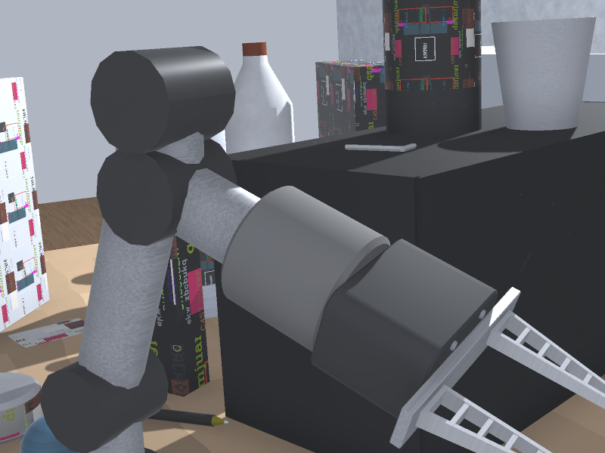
Which has the larger depth value, the hex key seen at [381, 148] or the card seen at [48, 333]?
the card
The spot at pixel [116, 152] is how far from the camera?
49.6 cm
Determine the distance from the cup seen at [543, 71] to the hex key seen at [381, 148].
17.1 cm
Find the distance between the card seen at [48, 333] and the spot at pixel [116, 152].
55.2 cm
Can you tell how far the cup seen at [543, 71] is from the camera?
74.6 cm
i need the depth for the spot at pixel [460, 418]
40.9 cm
Distance of the spot at pixel [528, 303] from camera < 32 cm? Return a boolean.
false
